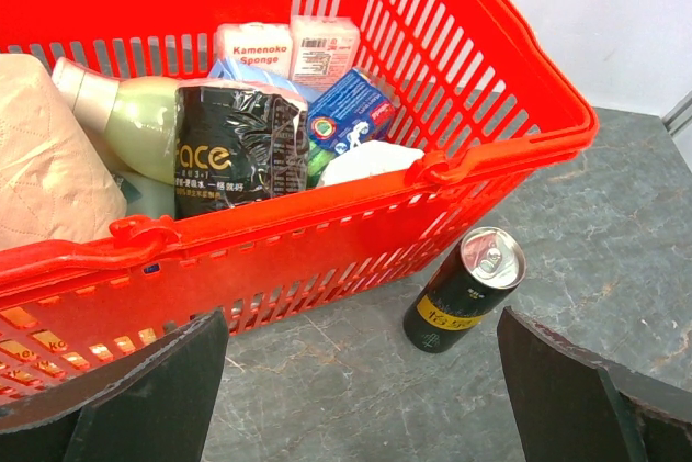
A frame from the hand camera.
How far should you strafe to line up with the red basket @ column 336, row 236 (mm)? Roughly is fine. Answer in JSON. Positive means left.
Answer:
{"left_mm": 18}
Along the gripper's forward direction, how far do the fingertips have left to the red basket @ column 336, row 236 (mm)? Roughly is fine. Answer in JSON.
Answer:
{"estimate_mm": 124}
